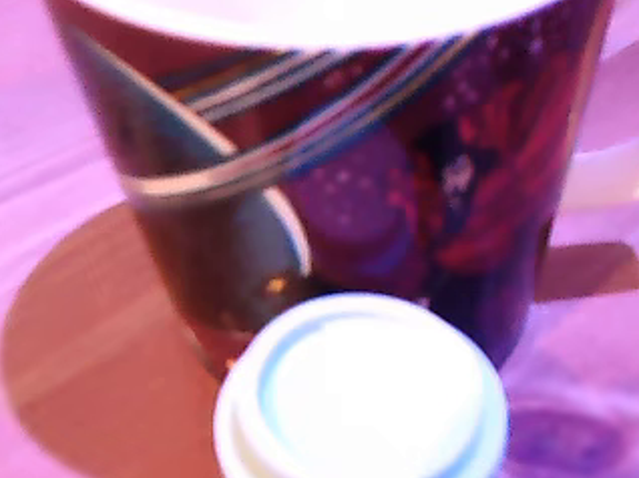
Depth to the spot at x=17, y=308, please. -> Around 18.3 centimetres.
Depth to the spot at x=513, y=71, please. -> Around 10.9 centimetres.
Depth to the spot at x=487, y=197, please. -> Around 12.3 centimetres.
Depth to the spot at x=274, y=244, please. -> Around 12.2 centimetres.
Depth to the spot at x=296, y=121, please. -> Around 10.7 centimetres.
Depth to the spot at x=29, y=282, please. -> Around 18.8 centimetres.
